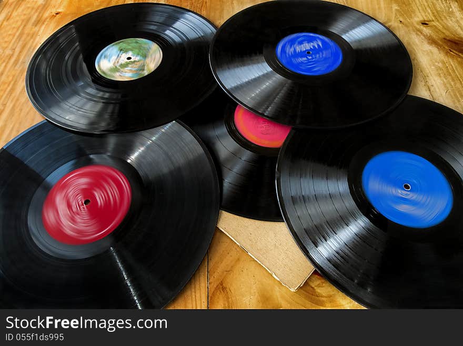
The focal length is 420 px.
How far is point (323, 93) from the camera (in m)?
0.531
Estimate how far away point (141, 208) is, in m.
0.471
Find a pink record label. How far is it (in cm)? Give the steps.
Pixel: (260, 129)
Endpoints: (234, 116), (284, 140)
Apparent size = sqrt((284 - 234)^2 + (140 - 116)^2) = 55 px
Physical size ≈ 7.0 cm
Depth = focal length * physical size / apparent size = 420 * 7.0 / 55 = 53.5 cm
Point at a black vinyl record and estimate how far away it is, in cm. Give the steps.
Pixel: (122, 68)
Endpoints: (27, 90), (209, 47)
Apparent size = sqrt((209 - 27)^2 + (90 - 47)^2) = 187 px
Physical size ≈ 26.0 cm
Depth = focal length * physical size / apparent size = 420 * 26.0 / 187 = 58.4 cm
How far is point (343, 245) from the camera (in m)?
0.435
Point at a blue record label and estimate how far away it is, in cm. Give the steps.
Pixel: (407, 189)
Endpoints: (365, 166), (449, 212)
Apparent size = sqrt((449 - 365)^2 + (212 - 166)^2) = 96 px
Physical size ≈ 10.7 cm
Depth = focal length * physical size / apparent size = 420 * 10.7 / 96 = 46.8 cm
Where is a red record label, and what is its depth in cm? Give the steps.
Pixel: (87, 205)
Endpoints: (47, 230), (127, 179)
Apparent size = sqrt((127 - 47)^2 + (230 - 179)^2) = 95 px
Physical size ≈ 10.6 cm
Depth = focal length * physical size / apparent size = 420 * 10.6 / 95 = 46.9 cm
